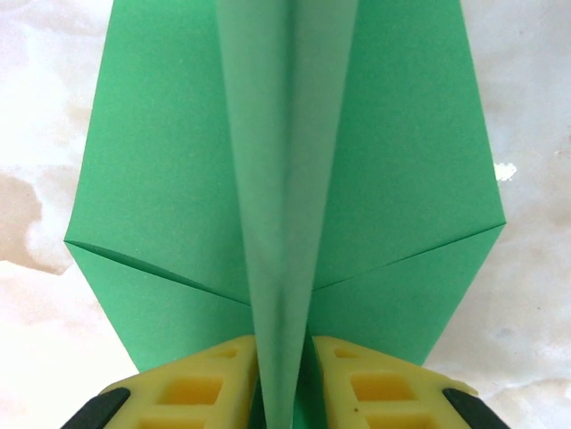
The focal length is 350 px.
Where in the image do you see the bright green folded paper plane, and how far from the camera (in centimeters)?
(384, 178), 7.9 centimeters

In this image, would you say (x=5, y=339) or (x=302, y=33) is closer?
(x=302, y=33)

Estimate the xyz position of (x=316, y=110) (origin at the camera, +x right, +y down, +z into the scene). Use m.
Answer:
(0.007, -0.023, 0.076)

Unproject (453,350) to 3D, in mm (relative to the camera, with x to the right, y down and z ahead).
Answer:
(44, 35, 91)

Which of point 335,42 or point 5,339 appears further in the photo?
point 5,339

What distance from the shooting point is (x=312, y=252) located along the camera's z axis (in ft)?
0.273

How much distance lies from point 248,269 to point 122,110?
0.152ft

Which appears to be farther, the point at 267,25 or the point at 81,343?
the point at 81,343

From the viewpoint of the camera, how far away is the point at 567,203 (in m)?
0.082

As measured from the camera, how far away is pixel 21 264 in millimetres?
92

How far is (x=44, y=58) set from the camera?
8.1 centimetres

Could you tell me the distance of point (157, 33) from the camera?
2.93 inches

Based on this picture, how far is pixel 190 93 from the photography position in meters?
0.077

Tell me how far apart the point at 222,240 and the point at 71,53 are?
0.056m

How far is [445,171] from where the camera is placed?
3.09 inches

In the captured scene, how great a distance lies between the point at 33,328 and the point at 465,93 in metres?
0.125

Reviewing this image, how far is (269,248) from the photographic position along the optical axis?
3.26 inches
